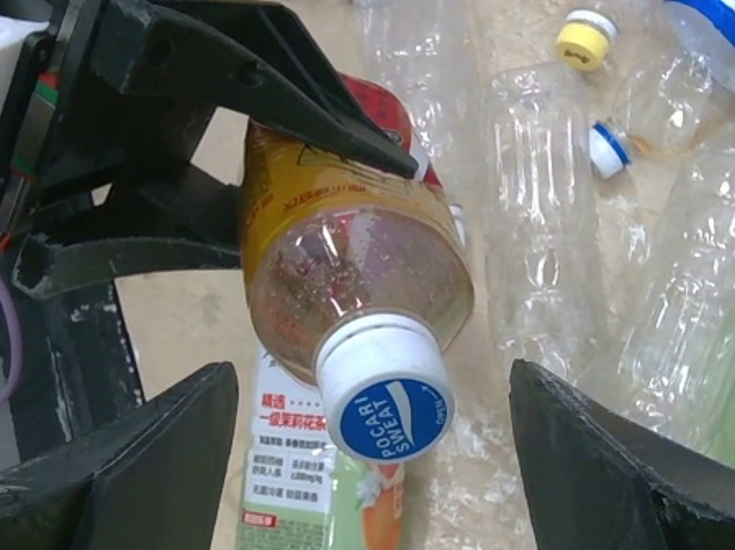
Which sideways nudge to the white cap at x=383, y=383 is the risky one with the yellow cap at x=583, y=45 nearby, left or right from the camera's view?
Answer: right
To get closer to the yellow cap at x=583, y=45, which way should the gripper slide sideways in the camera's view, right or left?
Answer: right
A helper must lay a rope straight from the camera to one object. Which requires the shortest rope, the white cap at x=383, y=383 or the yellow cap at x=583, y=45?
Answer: the white cap
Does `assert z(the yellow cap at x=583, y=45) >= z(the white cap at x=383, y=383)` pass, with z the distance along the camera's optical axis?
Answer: yes
